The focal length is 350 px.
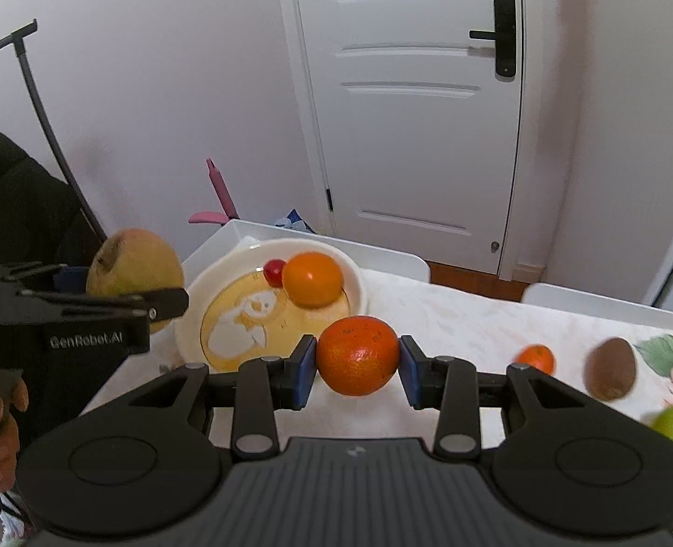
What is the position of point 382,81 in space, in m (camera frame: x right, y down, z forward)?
(0.149, -0.652, 1.036)

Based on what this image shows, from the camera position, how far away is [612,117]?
1.531 feet

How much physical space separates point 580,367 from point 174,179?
95.1 cm

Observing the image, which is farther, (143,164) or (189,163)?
(189,163)

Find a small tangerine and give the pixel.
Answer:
(536, 358)

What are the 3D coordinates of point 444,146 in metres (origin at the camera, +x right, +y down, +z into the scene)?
(0.370, -0.438, 1.094)

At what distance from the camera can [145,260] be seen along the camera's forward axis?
18.2 cm

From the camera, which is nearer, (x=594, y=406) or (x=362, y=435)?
(x=594, y=406)

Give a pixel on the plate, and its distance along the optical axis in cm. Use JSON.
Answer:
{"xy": [196, 301], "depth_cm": 36.2}

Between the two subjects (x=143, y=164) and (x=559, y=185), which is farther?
(x=559, y=185)

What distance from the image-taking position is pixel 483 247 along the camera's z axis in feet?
4.237

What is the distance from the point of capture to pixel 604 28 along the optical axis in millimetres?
427

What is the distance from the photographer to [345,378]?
0.396 feet

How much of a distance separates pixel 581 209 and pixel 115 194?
1165 mm

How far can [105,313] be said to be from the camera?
12.5 centimetres

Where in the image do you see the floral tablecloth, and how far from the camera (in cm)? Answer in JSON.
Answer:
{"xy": [467, 328], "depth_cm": 31.3}

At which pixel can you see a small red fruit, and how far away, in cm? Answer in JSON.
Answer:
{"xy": [273, 270], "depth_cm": 37.6}

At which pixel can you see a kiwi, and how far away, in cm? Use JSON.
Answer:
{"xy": [610, 368], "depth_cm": 21.6}

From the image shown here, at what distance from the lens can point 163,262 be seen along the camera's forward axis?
19.2 centimetres

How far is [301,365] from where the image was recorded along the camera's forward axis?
10.8 centimetres

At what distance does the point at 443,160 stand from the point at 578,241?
570 millimetres

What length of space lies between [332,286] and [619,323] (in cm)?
30.4
